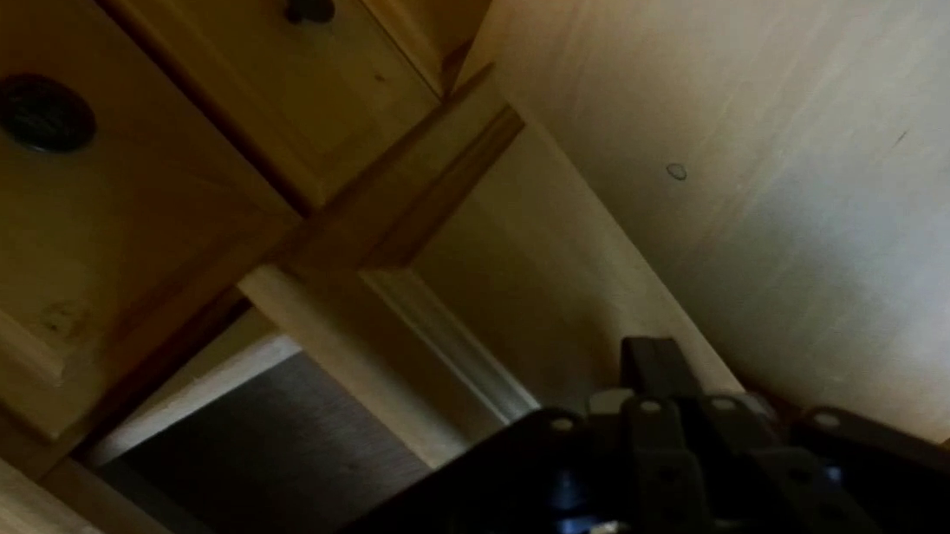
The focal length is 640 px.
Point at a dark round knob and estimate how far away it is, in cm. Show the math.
Position in the image: (44, 115)
Edge pixels: (25, 146), (57, 82)
Apparent size = √((57 − 25)² + (146 − 82)²) = 72 px
Real size ≈ 2.7 cm
Depth = focal length × real size ÷ apparent size = 640 × 2.7 ÷ 72 = 24.0 cm
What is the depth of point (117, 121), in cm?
26.3
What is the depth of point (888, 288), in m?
0.402
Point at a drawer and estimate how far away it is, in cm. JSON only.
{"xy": [133, 219], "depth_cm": 25.5}
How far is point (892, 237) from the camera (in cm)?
38.5
